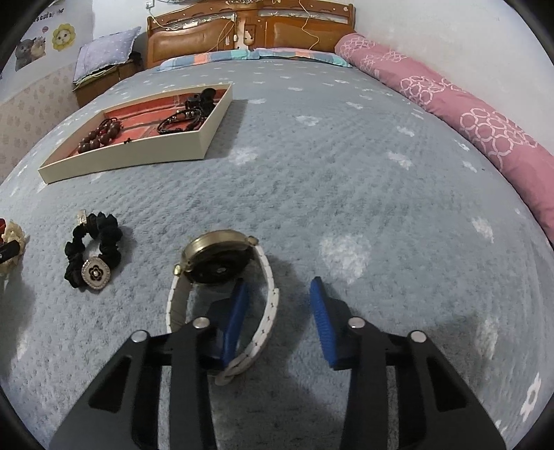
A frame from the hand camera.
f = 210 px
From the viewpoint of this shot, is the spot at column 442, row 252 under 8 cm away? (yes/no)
No

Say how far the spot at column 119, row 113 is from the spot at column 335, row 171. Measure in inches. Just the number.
19.1

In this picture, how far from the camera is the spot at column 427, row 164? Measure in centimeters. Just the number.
23.4

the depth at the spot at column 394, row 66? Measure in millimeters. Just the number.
685

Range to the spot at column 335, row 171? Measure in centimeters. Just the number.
20.2

